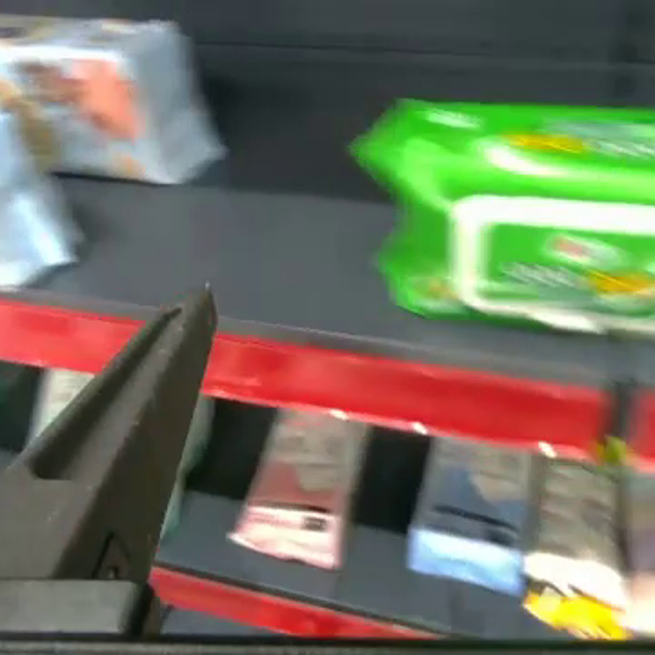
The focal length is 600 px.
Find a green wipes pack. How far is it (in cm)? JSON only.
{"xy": [581, 206], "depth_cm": 27.2}
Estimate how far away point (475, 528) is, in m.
0.673
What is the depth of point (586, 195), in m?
0.270
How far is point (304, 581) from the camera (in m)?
0.674
